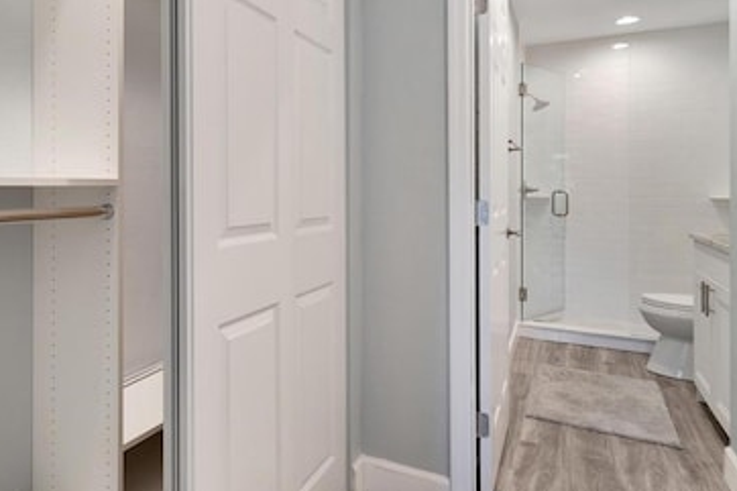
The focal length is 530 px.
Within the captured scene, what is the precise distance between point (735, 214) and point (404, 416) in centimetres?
153

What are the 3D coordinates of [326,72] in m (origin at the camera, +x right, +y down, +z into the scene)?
(-0.16, -0.61, 1.80)

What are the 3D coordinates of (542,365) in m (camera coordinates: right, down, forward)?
(1.12, 0.79, 4.05)

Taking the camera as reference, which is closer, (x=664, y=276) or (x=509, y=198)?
(x=509, y=198)

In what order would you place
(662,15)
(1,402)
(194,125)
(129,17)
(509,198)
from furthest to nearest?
(662,15), (509,198), (129,17), (1,402), (194,125)

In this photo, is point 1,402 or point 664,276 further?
point 664,276

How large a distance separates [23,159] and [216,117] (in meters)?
0.71

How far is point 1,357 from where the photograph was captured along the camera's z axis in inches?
54.3

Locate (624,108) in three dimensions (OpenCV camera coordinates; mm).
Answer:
(2134, -1223, 5054)

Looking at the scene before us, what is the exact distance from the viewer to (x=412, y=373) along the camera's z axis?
2.15 meters

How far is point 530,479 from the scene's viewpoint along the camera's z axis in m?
2.49

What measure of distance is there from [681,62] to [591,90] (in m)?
0.65

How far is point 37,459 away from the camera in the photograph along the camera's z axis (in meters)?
1.50

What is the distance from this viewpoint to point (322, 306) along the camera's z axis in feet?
6.05

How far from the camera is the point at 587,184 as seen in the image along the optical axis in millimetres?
5189

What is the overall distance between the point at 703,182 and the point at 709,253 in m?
1.96

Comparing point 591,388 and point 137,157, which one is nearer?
point 137,157

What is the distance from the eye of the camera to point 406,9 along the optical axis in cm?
201

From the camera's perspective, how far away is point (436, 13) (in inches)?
77.8

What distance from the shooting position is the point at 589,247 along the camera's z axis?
524cm

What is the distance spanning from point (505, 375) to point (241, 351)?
1.67 m

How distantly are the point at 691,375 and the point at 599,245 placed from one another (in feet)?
4.99

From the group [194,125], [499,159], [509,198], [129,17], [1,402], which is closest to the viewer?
[194,125]
